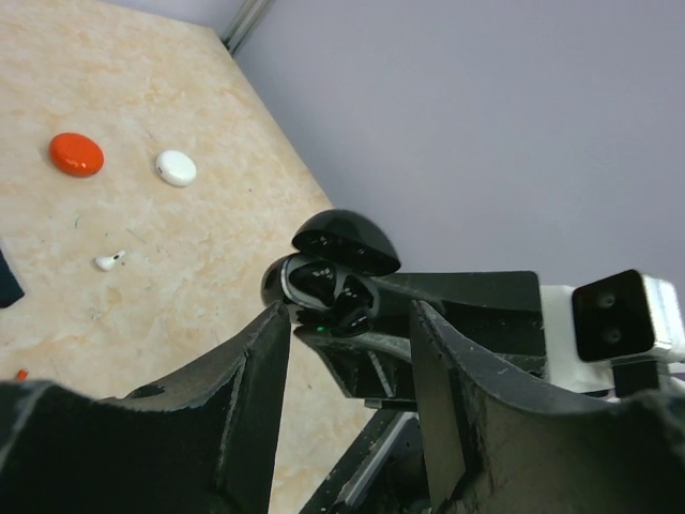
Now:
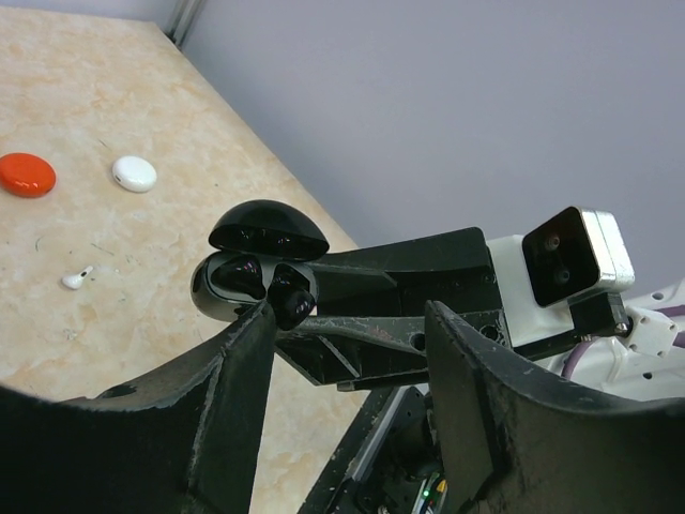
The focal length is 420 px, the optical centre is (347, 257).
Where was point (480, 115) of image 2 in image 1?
[515, 158]
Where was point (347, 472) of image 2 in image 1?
[340, 495]
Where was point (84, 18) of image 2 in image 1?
[149, 16]
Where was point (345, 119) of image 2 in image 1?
[381, 144]
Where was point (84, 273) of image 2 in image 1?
[116, 256]
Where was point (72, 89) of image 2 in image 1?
[129, 80]
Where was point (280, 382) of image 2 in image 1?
[287, 393]
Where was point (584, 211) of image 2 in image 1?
moved
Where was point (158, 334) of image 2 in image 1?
[177, 327]
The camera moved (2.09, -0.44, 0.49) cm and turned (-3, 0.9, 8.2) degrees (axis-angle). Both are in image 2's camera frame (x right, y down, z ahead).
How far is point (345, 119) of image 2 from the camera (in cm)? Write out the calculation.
In image 1: (381, 144)
Lens distortion: small
With the camera's turn undone = (381, 144) rotated by (3, -0.9, -8.2) degrees = (357, 117)
Shift in x = 357 - 345 = 12 px
Pixels from centre = 357 - 347 = 10 px
Depth = (focal length * move right - pixels from centre * move ahead) / shift = (420 * 2.09 - 10 * 0.49) / 12 = (877.8 - 4.9) / 12 = 872.9 / 12 = 72.7 cm
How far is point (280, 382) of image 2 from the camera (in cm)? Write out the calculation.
In image 1: (287, 393)
Lens distortion: small
With the camera's turn undone = (287, 393) rotated by (3, -0.9, -8.2) degrees = (299, 377)
Shift in x = 299 - 280 = 19 px
Pixels from centre = 299 - 347 = -48 px
Depth = (focal length * move right - pixels from centre * move ahead) / shift = (420 * 2.09 - (-48) * 0.49) / 19 = (877.8 - (-23.52)) / 19 = 901.32 / 19 = 47.4 cm
